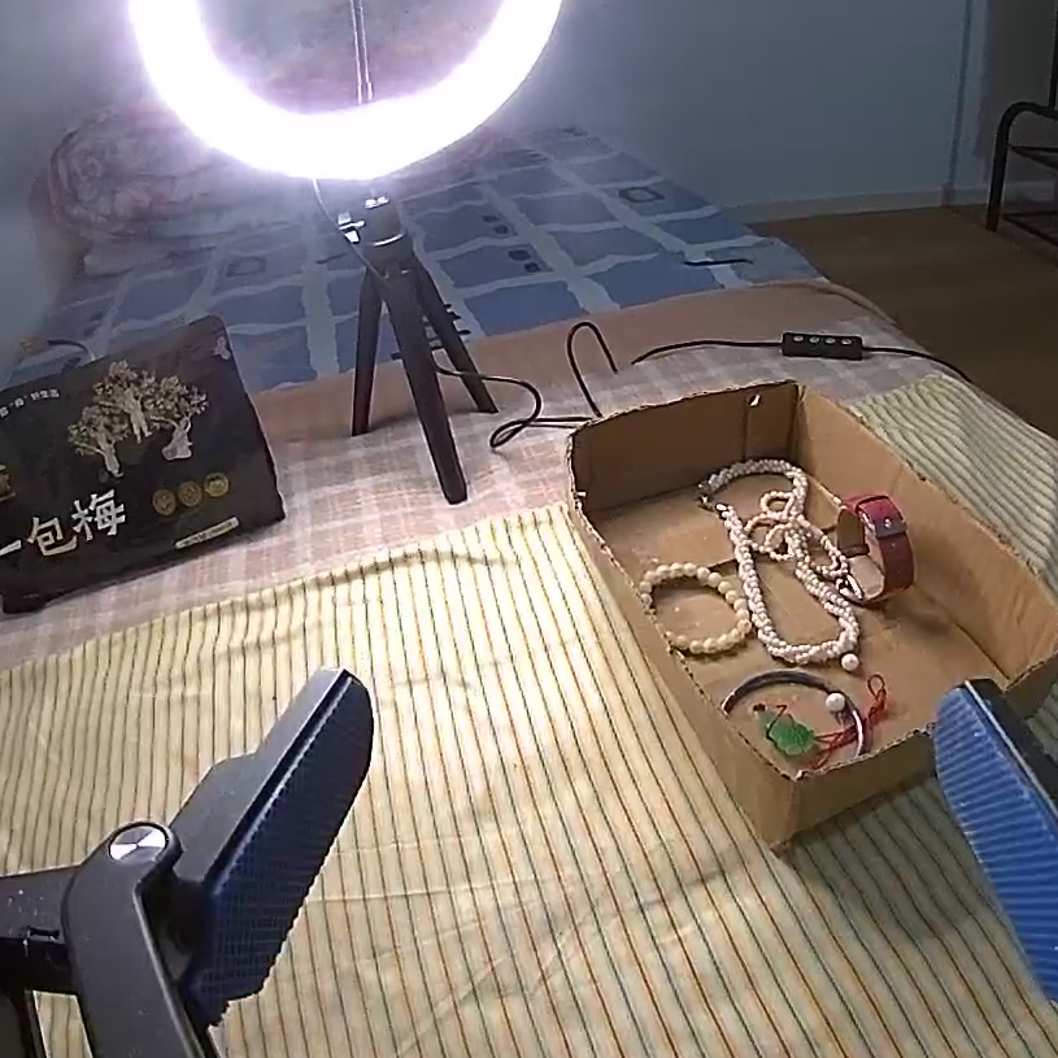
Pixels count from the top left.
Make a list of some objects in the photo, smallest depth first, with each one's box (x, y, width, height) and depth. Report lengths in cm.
- red watch: [836, 493, 78, 112]; 40.1 cm
- white bead necklace: [700, 460, 161, 206]; 46.9 cm

